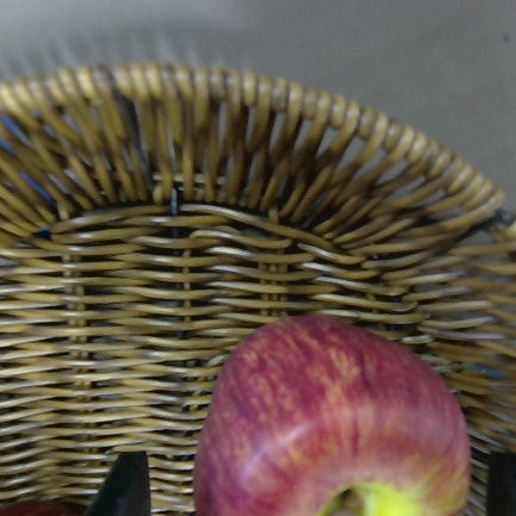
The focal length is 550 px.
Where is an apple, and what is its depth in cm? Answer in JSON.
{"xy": [333, 461], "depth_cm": 11.3}
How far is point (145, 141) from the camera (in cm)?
13.4
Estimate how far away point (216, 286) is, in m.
0.17
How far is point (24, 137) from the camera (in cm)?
13.0
